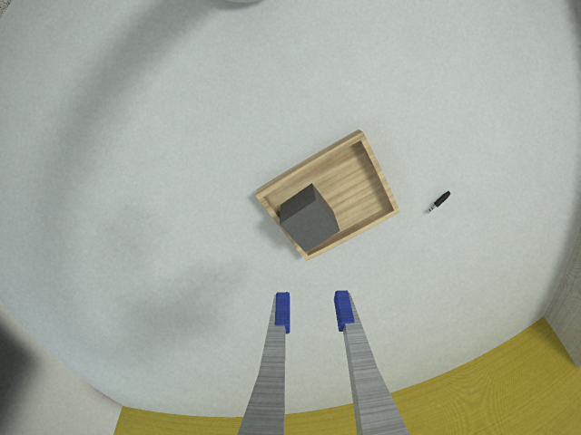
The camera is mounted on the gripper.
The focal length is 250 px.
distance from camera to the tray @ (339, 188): 24.8 cm.
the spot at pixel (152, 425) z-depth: 64.6 cm.
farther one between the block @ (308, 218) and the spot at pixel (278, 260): The spot at pixel (278, 260).
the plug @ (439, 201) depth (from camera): 25.2 cm.
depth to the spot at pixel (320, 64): 19.2 cm.
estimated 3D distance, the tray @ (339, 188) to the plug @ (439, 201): 12.3 cm.
